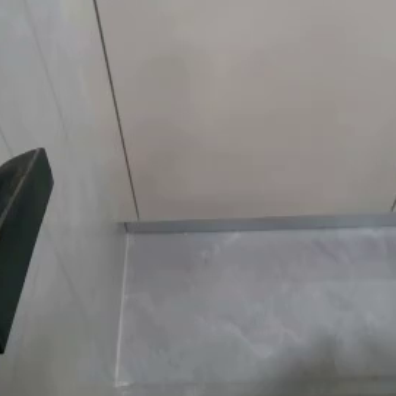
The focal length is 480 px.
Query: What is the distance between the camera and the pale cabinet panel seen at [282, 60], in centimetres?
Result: 50.1 centimetres
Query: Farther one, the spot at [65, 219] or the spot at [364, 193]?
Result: The spot at [364, 193]
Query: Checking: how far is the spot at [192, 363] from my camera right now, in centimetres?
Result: 69.1 centimetres
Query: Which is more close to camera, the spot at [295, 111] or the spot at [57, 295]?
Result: The spot at [57, 295]
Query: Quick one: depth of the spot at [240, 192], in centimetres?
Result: 67.3 centimetres
